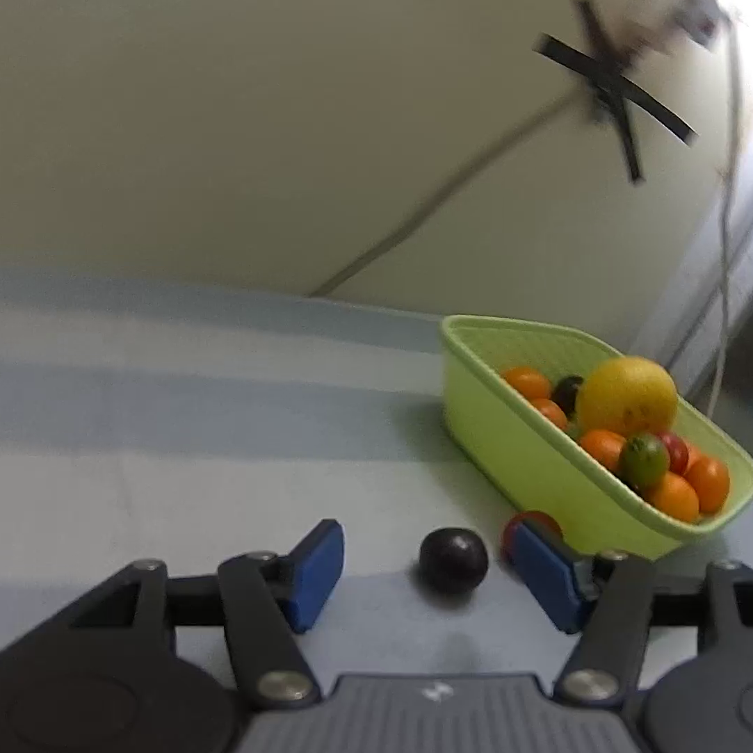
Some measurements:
the depth move for the dark plum to reach the big yellow citrus, relative to the camera, is farther
If the green basket located at (497, 419) were picked up and set down at the big yellow citrus, it would have traveled across the image to the right.
The big yellow citrus is placed, relative to the dark plum, to the right in this shot.
